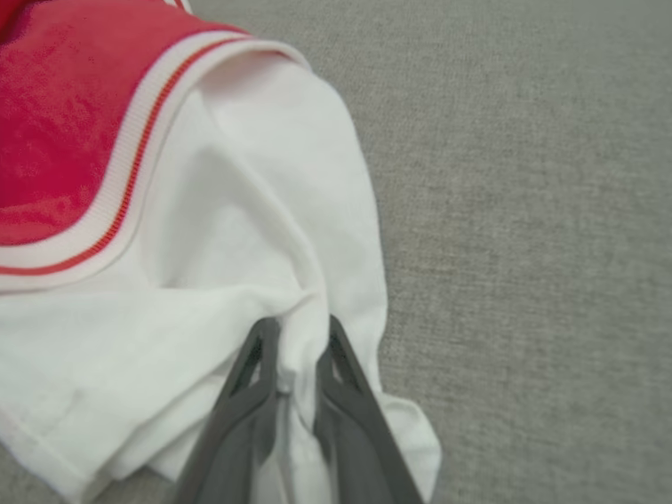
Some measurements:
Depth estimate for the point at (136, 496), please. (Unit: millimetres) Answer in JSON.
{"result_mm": 78}
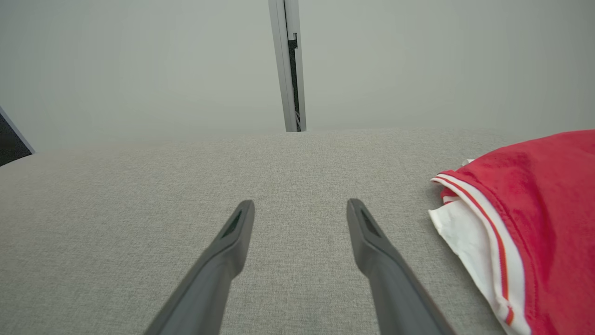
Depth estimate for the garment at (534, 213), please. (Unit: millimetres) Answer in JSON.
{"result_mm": 155}
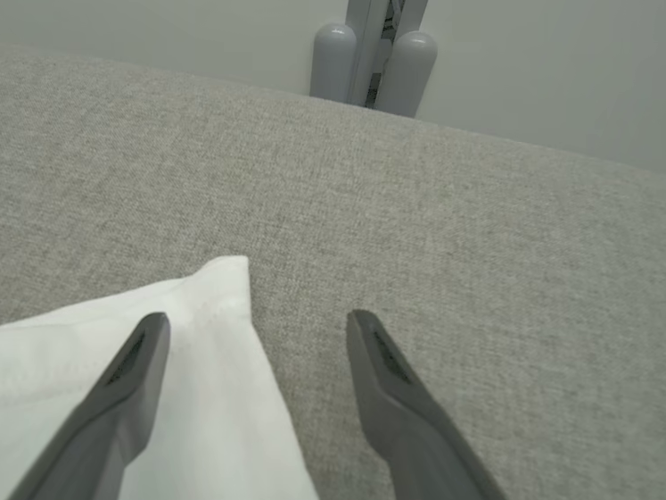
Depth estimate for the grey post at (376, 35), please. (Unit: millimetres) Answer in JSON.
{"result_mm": 430}
